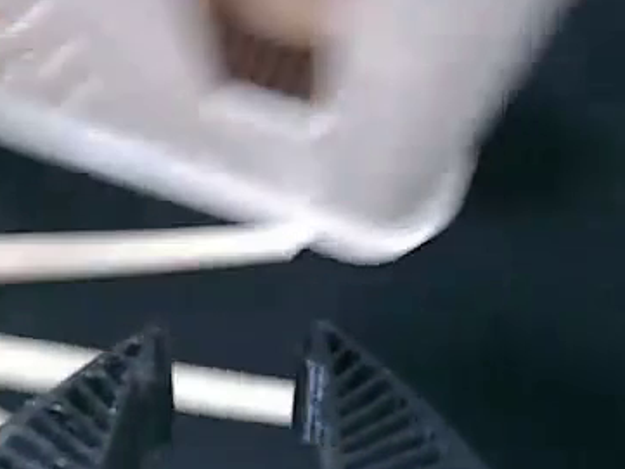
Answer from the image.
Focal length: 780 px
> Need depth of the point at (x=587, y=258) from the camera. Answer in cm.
Roughly 19.3 cm.
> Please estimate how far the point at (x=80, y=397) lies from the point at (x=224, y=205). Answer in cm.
approx 9.4 cm
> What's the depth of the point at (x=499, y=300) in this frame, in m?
Maybe 0.191 m.
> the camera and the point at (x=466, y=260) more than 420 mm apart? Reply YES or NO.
NO
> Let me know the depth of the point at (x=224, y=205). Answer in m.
About 0.198 m from the camera.
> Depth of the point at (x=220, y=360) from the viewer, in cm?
The camera is 18.4 cm from the point at (x=220, y=360).
